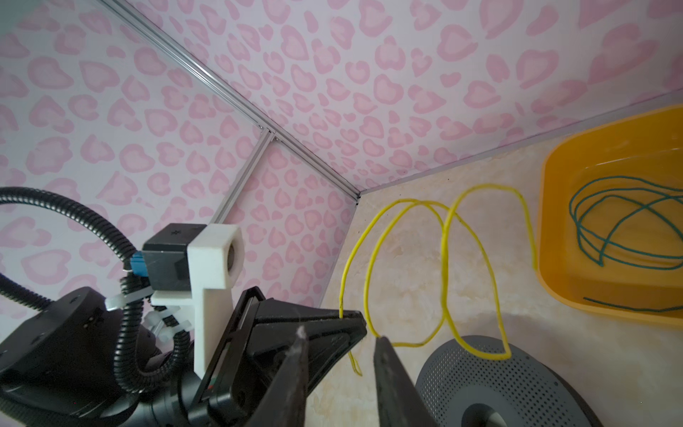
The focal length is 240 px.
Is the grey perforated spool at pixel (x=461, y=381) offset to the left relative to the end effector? no
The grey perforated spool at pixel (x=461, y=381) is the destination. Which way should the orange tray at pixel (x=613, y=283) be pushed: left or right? left
